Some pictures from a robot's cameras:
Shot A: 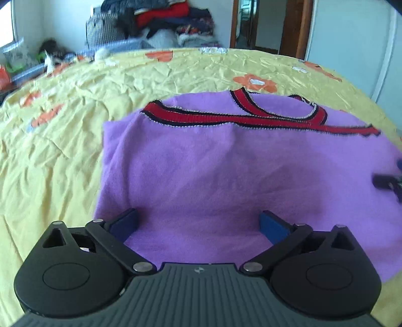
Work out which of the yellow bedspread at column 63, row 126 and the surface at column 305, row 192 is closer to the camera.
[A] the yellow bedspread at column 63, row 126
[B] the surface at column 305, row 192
[B] the surface at column 305, row 192
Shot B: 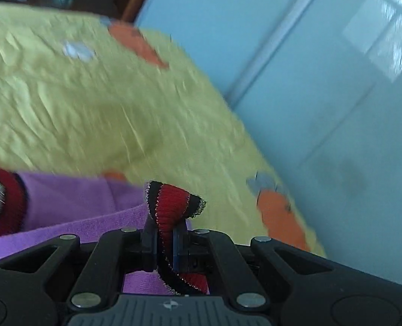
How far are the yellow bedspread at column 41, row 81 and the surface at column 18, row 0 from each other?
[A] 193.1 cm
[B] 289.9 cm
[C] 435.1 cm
[A] 193.1 cm
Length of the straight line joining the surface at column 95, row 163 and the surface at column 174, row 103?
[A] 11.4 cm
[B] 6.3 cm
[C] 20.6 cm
[C] 20.6 cm
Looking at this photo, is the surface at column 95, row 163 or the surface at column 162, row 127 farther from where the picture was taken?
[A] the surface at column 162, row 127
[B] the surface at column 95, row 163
[A] the surface at column 162, row 127
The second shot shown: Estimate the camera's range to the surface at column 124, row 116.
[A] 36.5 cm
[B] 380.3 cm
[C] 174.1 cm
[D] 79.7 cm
[A] 36.5 cm
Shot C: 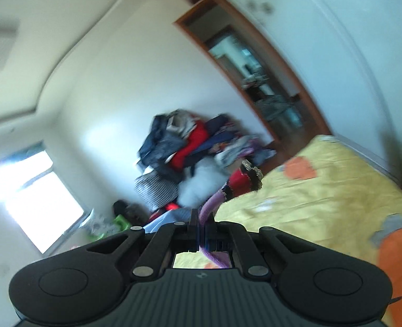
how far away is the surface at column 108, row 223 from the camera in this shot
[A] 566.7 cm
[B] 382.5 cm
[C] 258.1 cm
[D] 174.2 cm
[C] 258.1 cm
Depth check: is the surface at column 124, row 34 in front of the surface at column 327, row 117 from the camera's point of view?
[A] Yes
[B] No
[B] No
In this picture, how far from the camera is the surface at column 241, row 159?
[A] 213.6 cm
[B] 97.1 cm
[A] 213.6 cm
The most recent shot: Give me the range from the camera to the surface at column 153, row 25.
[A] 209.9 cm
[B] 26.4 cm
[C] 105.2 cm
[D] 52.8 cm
[A] 209.9 cm
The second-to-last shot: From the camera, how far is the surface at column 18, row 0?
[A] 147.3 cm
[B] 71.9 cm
[A] 147.3 cm
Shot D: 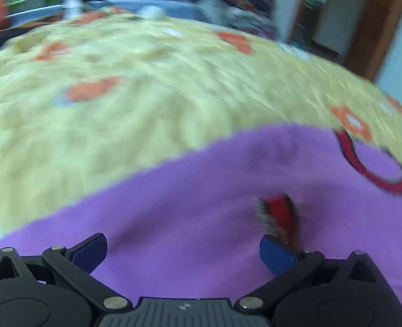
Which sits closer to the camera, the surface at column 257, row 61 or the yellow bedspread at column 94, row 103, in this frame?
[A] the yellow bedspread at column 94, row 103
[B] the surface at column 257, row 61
[A] the yellow bedspread at column 94, row 103
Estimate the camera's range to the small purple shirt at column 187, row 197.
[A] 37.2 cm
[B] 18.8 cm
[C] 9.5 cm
[B] 18.8 cm
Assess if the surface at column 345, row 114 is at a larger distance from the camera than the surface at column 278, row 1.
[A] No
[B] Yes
[A] No
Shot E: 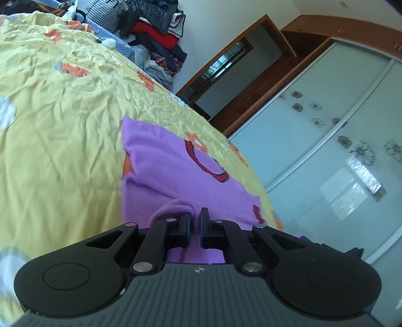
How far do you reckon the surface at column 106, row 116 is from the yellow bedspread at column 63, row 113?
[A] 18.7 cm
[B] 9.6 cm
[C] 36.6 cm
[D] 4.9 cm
[B] 9.6 cm
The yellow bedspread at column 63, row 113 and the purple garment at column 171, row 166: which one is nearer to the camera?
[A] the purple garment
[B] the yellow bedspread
[B] the yellow bedspread
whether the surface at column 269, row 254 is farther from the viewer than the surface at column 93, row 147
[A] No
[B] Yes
[A] No
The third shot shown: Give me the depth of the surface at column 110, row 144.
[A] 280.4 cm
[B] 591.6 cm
[A] 280.4 cm
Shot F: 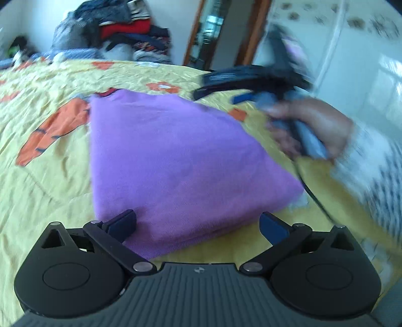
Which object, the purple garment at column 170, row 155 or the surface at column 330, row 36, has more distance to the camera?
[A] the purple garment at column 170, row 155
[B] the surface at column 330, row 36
[B] the surface at column 330, row 36
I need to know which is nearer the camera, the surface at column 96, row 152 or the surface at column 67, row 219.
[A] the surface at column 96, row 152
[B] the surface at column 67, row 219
[B] the surface at column 67, row 219
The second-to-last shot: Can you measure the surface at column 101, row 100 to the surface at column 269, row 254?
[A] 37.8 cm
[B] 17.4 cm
[A] 37.8 cm
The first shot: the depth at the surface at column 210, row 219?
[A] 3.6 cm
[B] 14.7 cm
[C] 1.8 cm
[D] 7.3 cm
[B] 14.7 cm
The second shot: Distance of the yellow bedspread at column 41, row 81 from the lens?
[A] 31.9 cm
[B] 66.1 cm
[A] 31.9 cm
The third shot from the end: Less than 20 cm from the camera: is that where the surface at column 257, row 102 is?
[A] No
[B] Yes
[A] No
